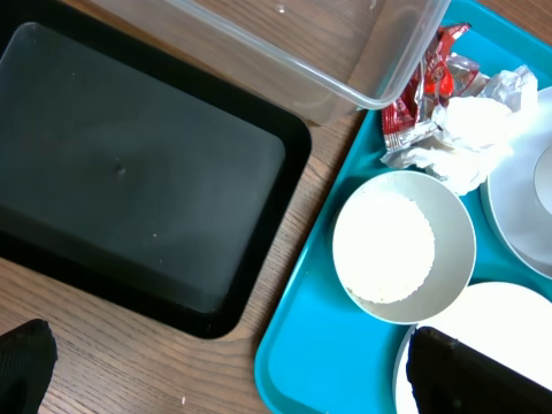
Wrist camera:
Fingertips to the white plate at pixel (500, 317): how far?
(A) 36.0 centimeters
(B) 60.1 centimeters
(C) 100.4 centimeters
(A) 36.0 centimeters

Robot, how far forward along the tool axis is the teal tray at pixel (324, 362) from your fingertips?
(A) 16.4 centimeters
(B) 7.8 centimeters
(A) 16.4 centimeters

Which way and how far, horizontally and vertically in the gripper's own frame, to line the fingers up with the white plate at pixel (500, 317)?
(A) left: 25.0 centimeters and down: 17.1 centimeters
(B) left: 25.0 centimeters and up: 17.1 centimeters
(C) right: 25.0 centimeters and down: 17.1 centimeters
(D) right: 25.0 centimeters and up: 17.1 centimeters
(C) right: 25.0 centimeters and down: 17.1 centimeters

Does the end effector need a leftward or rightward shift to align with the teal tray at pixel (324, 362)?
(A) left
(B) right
(B) right

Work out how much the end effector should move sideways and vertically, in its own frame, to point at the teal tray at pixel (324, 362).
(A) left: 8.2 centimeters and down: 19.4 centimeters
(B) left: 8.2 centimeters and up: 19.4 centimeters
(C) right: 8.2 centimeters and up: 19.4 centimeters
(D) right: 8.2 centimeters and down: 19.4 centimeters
(D) right: 8.2 centimeters and down: 19.4 centimeters

